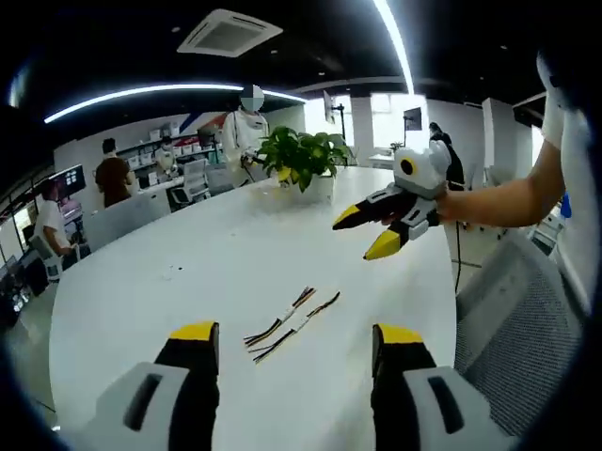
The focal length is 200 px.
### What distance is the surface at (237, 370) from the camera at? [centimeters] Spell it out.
twenty-one centimetres

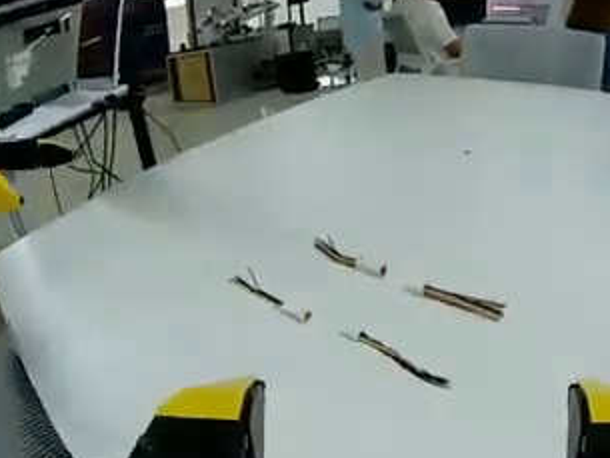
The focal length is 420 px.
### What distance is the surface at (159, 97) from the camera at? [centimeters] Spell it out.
five hundred fifty-eight centimetres

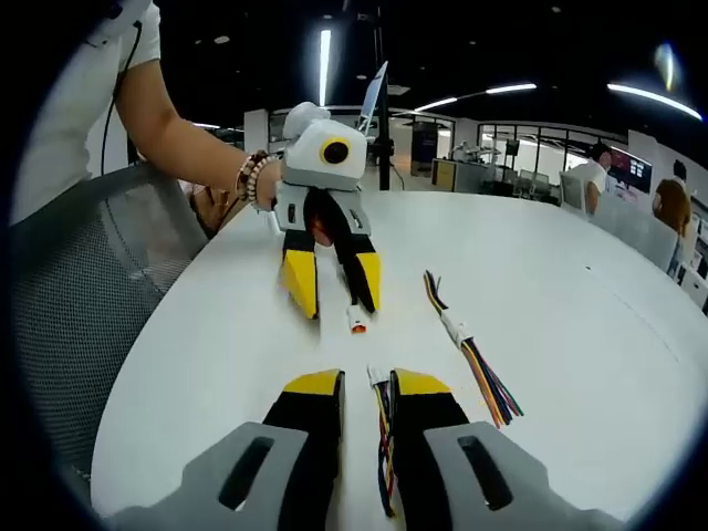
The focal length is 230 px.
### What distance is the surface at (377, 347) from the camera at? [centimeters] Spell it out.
fifteen centimetres

